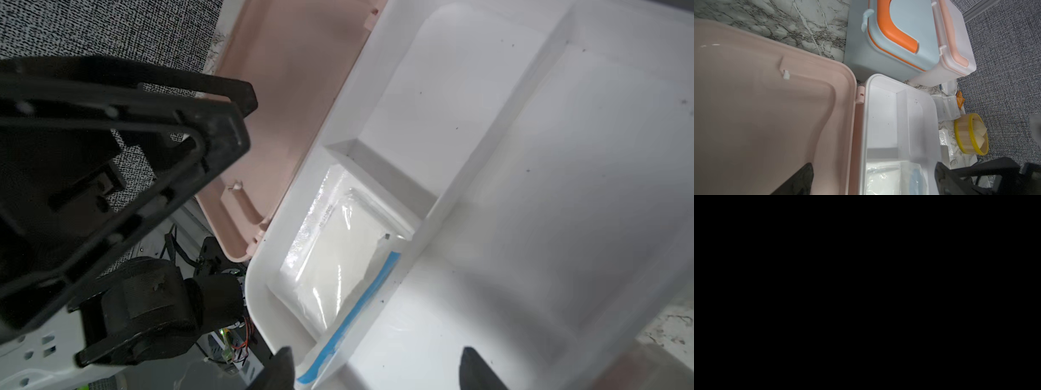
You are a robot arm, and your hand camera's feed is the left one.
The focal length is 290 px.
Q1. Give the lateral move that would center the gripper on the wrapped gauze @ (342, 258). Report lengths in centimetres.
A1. 2.3 cm to the left.

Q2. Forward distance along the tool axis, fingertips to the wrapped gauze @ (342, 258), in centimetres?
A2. ~8.2 cm.

